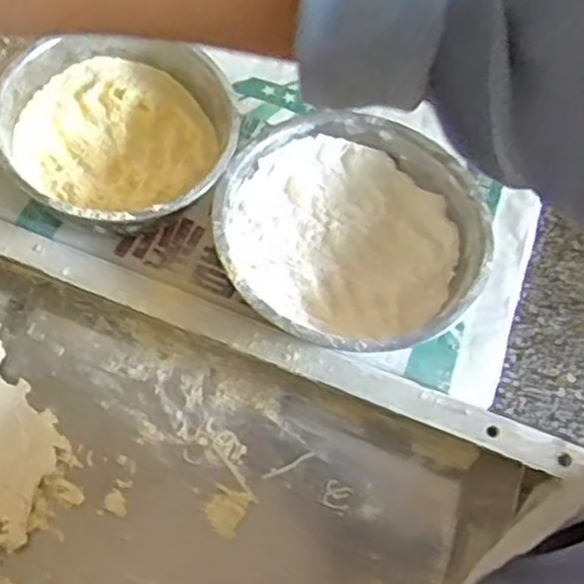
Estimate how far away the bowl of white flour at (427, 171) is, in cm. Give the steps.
Endpoints: (211, 231), (492, 231)
Real size ≈ 25.6 cm
Size in pixels = 492 − 211 = 281 px
Focal length ≈ 730 px
Distance = focal length × real size ÷ size in pixels = 730 × 25.6 ÷ 281 = 66.5 cm
